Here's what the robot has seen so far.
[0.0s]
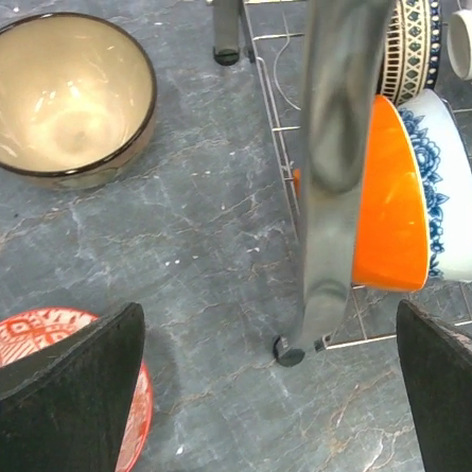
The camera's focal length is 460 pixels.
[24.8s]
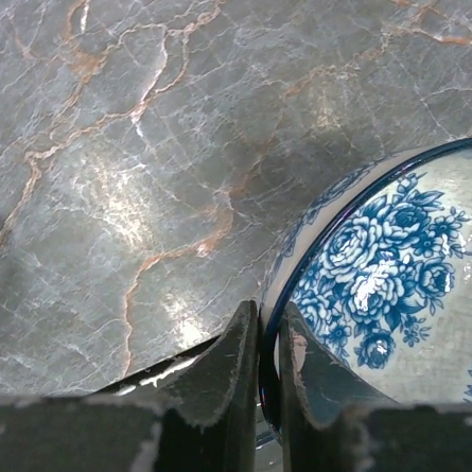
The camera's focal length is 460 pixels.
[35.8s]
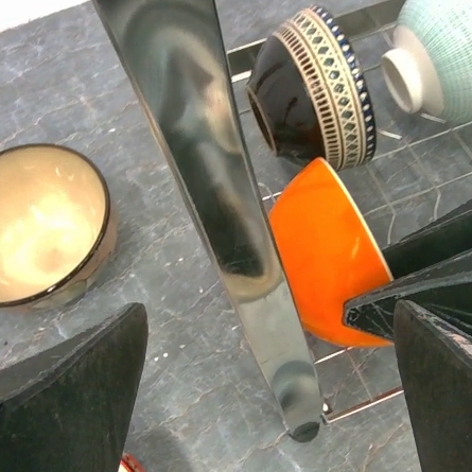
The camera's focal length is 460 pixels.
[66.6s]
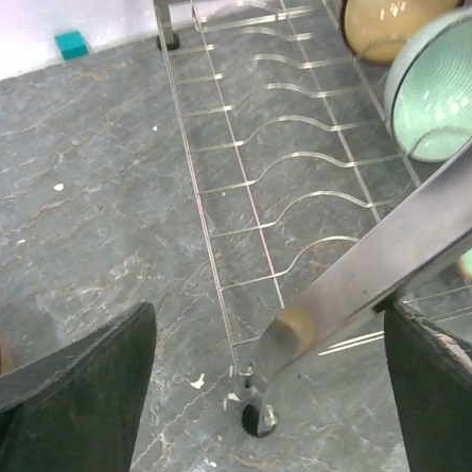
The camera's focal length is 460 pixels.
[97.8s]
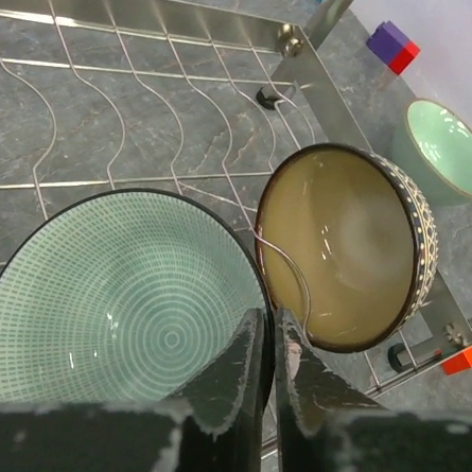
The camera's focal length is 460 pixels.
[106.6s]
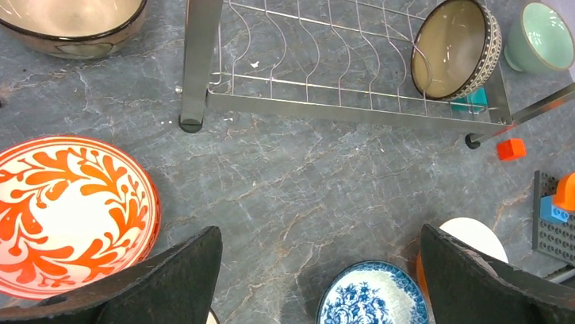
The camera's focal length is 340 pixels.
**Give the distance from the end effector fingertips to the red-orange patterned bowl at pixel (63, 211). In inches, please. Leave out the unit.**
9.4

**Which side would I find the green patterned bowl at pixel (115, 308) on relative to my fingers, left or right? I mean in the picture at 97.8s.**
left

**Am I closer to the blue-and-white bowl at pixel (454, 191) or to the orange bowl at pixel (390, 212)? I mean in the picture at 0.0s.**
orange bowl

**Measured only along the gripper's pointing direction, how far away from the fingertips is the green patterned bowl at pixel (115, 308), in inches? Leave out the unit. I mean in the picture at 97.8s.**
0.6

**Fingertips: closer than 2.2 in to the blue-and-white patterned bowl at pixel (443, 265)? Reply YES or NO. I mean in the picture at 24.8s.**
NO

